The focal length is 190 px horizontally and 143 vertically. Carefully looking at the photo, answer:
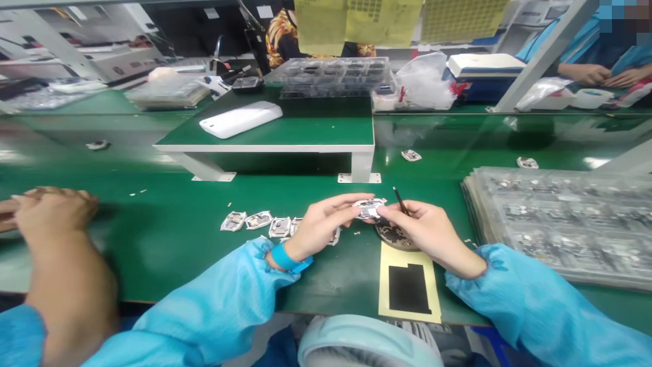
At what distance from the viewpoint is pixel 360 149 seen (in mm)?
337

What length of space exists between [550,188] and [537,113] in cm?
58.8

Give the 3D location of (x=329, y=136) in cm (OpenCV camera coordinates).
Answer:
(0.8, -11.4, 35.7)

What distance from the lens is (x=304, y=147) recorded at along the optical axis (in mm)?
342

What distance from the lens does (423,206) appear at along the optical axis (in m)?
0.267

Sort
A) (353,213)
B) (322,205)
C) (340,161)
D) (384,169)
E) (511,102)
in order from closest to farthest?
1. (353,213)
2. (322,205)
3. (340,161)
4. (511,102)
5. (384,169)

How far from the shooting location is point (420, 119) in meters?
0.693

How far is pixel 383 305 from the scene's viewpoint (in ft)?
0.863

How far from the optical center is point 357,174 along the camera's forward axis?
0.406 m

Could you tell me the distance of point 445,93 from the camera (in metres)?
0.616

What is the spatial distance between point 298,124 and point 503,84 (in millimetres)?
772

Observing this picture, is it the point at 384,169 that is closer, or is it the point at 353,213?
the point at 353,213

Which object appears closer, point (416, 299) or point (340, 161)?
point (416, 299)

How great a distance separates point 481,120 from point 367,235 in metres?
0.748

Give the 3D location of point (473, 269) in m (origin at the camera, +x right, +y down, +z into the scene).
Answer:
(0.175, 0.136, 0.210)

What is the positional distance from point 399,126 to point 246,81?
54.8cm

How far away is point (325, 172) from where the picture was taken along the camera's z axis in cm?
50.8

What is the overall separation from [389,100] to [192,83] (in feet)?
2.675

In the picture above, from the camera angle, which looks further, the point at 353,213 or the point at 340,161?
the point at 340,161

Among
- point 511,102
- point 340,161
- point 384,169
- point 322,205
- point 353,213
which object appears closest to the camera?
point 353,213

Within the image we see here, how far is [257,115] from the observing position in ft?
1.281

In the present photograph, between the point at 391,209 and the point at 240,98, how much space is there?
558mm

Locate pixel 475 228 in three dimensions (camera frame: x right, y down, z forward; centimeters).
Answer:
(26.9, 10.8, 31.8)
